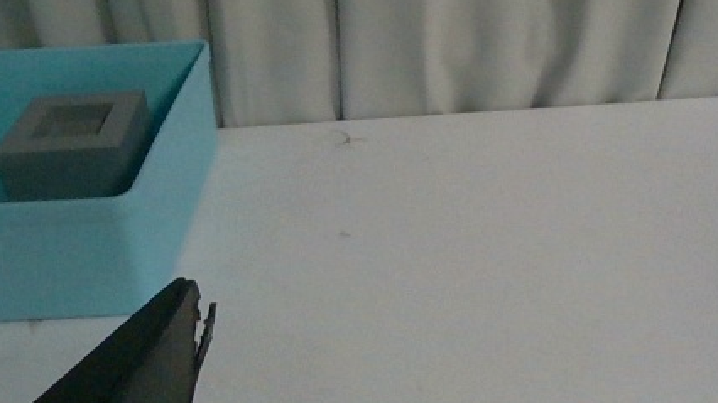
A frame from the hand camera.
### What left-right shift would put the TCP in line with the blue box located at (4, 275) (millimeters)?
Left 255 millimeters

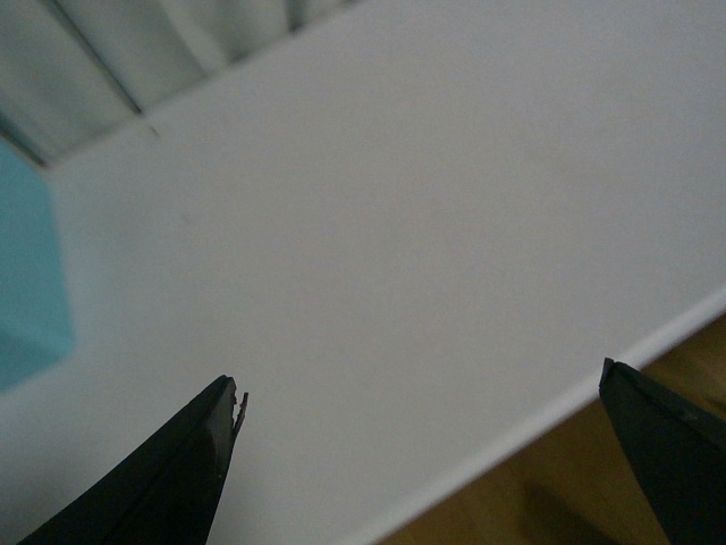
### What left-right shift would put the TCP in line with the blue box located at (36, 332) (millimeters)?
Left 251 millimeters

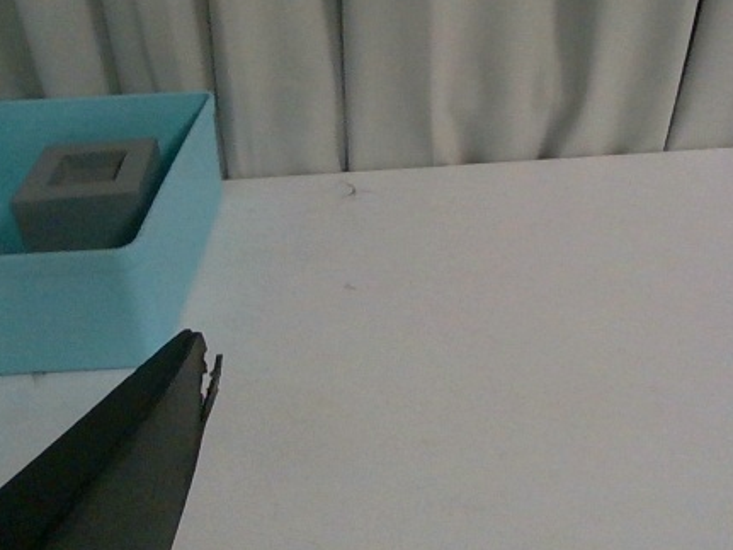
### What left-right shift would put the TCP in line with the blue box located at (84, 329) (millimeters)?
Left 208 millimeters

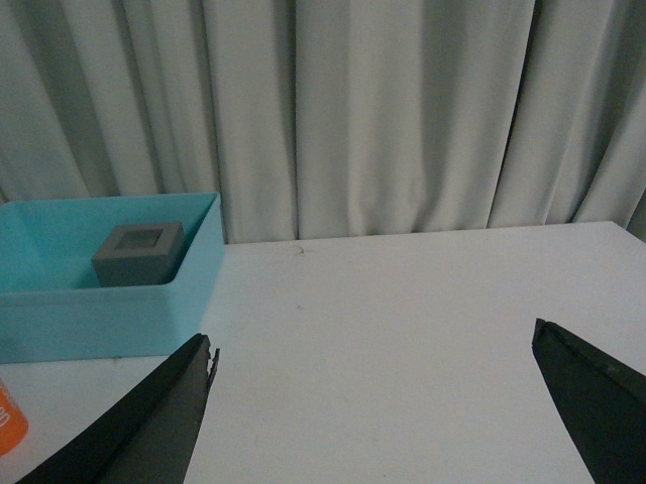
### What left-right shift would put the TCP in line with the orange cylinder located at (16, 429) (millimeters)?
Left 286 millimeters

